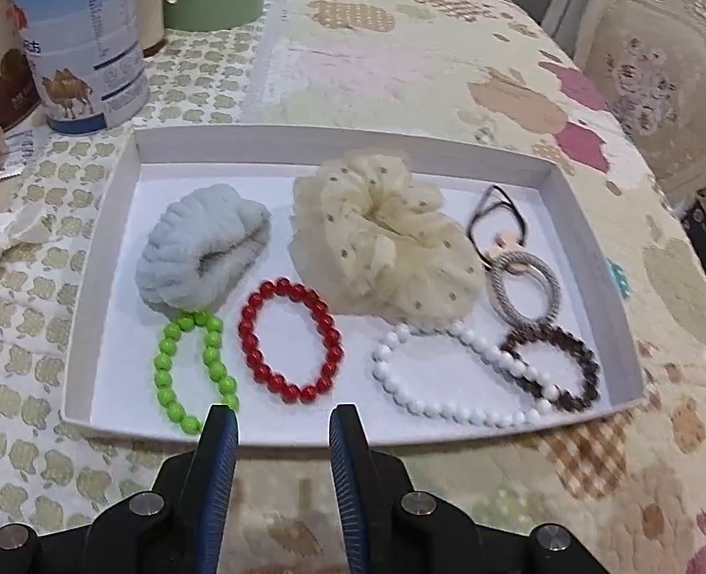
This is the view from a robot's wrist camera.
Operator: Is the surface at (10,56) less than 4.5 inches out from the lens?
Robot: no
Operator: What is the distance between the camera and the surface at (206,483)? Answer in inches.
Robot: 3.3
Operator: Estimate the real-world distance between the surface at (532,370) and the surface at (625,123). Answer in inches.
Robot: 31.5
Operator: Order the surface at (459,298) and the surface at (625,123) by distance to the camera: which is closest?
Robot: surface at (459,298)
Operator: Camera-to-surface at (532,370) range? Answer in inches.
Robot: 10.0
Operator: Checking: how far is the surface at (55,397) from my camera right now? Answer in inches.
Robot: 8.0
